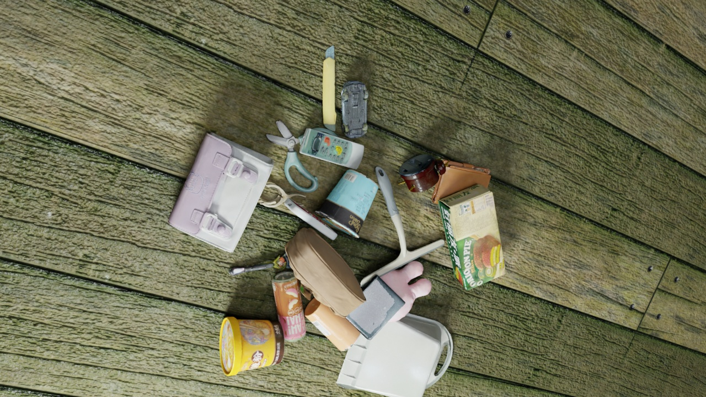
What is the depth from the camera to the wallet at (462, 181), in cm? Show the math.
Edge pixels: (435, 184), (488, 184)
Actual span across the view ≈ 12.8 cm
Span in pixels = 488 - 435 = 53 px
Focal length ≈ 510 px
Depth = focal length · actual span / span in pixels = 510 · 12.8 / 53 = 123.2 cm
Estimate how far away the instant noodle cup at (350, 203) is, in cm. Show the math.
Edge pixels: (362, 174), (334, 227)
Actual span across the view ≈ 13.0 cm
Span in pixels = √((362 - 334)² + (227 - 174)²) = 60 px
Depth = focal length · actual span / span in pixels = 510 · 13.0 / 60 = 110.5 cm
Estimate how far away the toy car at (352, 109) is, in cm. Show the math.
Edge pixels: (354, 81), (354, 138)
Actual span across the view ≈ 12.2 cm
Span in pixels = 138 - 81 = 57 px
Depth = focal length · actual span / span in pixels = 510 · 12.2 / 57 = 109.2 cm
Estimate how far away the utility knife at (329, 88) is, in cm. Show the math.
Edge pixels: (328, 47), (329, 130)
Actual span across the view ≈ 17.2 cm
Span in pixels = √((329 - 328)² + (130 - 47)²) = 83 px
Depth = focal length · actual span / span in pixels = 510 · 17.2 / 83 = 105.7 cm
